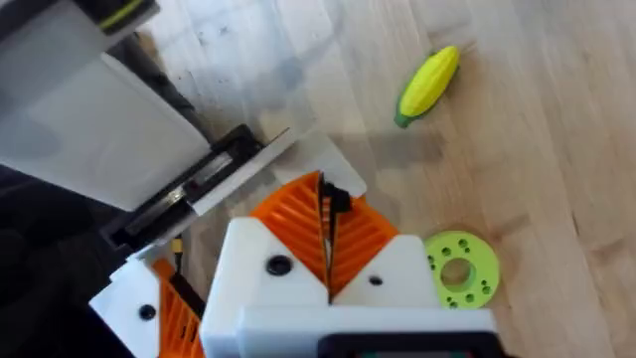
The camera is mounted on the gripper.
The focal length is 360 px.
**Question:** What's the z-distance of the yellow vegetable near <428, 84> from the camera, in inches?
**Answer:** 13.8

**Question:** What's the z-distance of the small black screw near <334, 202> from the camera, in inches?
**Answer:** 7.1

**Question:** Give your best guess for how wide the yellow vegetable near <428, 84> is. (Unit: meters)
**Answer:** 0.034

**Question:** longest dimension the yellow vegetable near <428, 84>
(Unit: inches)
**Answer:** 3.7

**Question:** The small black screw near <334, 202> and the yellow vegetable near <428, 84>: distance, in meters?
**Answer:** 0.220

